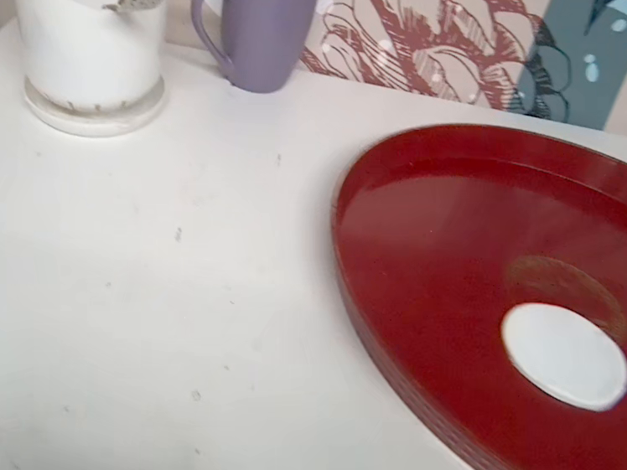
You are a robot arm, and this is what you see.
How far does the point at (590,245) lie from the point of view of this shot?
45.5 cm

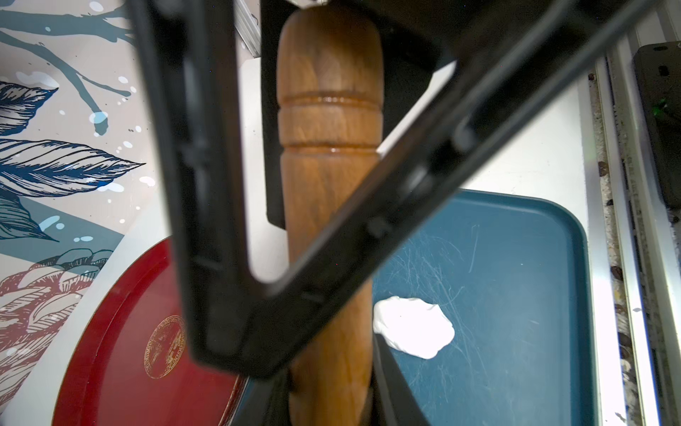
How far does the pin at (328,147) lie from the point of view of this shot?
5.6 cm

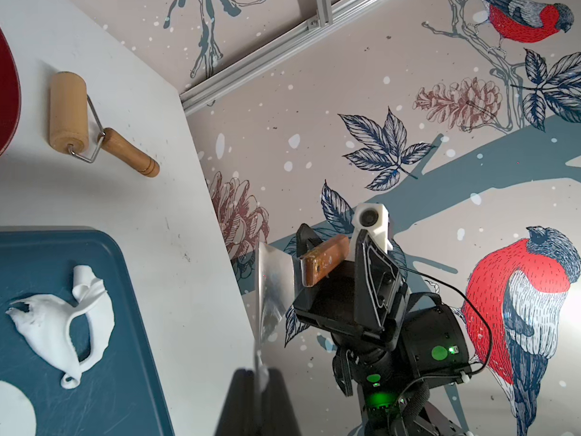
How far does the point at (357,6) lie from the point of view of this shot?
75.2 cm

